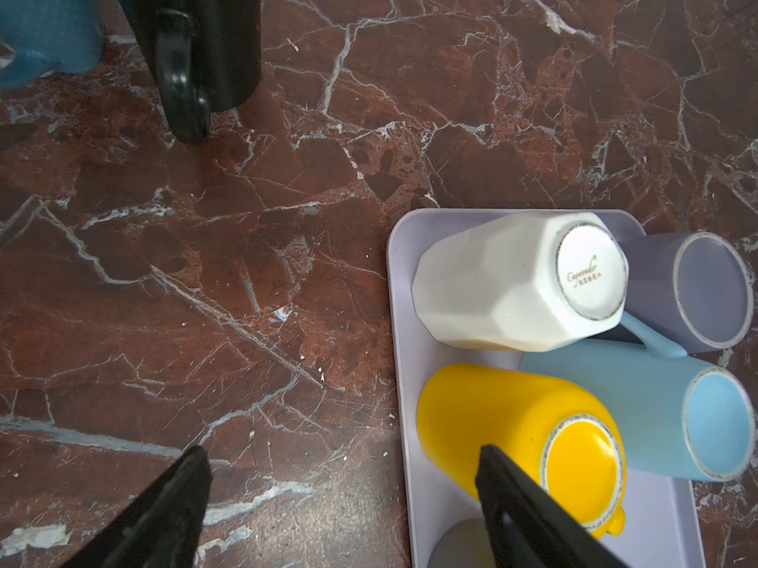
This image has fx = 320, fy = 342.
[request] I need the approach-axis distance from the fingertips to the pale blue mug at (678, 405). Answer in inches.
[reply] 2.6 inches
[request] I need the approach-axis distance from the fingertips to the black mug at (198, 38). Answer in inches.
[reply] 6.0 inches
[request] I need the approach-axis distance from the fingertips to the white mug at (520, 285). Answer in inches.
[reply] 3.1 inches
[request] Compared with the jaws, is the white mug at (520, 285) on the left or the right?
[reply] right
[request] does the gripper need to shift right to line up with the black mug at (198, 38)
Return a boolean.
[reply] false
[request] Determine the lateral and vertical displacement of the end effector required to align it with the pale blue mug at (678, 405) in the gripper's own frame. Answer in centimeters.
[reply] right 18.7 centimeters, down 4.8 centimeters
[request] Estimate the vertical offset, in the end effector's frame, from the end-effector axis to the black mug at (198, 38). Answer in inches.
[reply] up 4.8 inches
